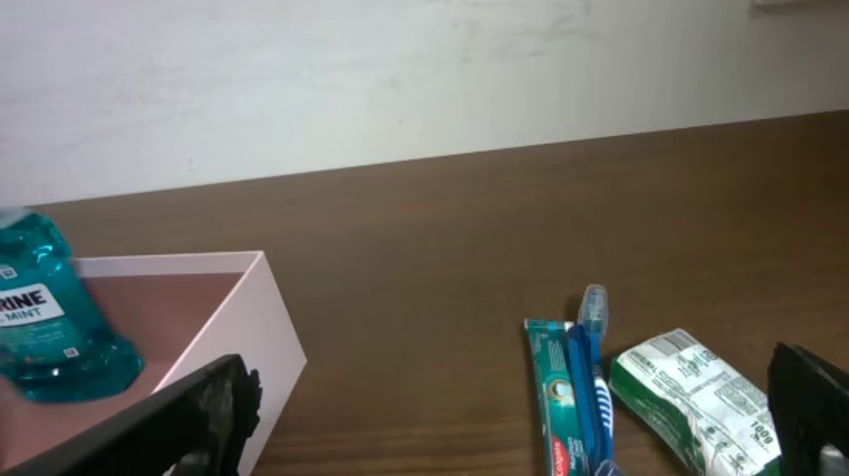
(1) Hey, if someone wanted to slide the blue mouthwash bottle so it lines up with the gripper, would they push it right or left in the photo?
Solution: Right
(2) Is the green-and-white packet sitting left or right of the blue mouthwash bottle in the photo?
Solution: Right
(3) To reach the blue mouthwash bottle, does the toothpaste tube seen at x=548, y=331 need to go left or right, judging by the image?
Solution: Left
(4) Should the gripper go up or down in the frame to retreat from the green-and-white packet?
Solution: Up
